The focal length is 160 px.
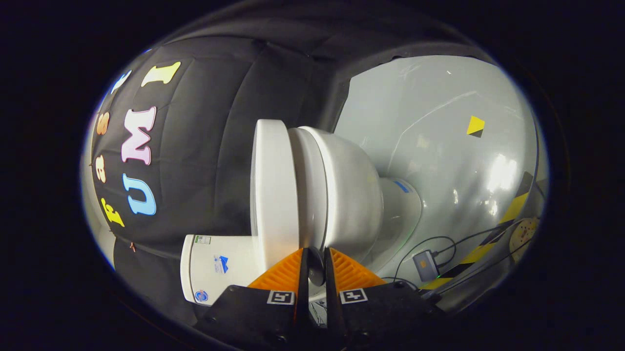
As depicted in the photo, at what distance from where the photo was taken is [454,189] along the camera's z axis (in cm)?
20.9

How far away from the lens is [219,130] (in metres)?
0.624

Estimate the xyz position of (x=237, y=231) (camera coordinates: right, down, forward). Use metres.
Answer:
(-0.569, 0.401, 0.983)

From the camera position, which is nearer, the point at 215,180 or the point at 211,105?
the point at 211,105

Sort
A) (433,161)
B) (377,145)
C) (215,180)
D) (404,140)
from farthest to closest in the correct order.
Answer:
(215,180) → (377,145) → (404,140) → (433,161)

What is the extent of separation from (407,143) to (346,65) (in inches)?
25.07

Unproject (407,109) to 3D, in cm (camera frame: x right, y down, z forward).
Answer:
(22.4, -20.8, 31.5)

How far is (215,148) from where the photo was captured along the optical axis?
659 millimetres

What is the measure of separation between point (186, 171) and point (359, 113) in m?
0.863

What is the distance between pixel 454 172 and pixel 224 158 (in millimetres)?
887

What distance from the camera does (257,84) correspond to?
23.10 inches

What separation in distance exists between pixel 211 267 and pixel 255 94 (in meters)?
0.849

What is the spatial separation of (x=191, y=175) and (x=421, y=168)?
0.953 metres

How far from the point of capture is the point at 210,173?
704mm

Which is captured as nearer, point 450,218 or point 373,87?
point 450,218

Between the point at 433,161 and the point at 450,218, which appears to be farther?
the point at 433,161

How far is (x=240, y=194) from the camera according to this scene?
860mm

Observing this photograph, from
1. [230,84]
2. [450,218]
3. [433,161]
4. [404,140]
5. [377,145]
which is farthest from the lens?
[230,84]

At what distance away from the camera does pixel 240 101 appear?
597mm

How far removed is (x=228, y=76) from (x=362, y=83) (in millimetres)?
602

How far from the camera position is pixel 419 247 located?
242mm

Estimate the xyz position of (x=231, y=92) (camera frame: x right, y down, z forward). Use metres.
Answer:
(-0.404, -0.476, 0.551)

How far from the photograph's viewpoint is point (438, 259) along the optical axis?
0.644ft
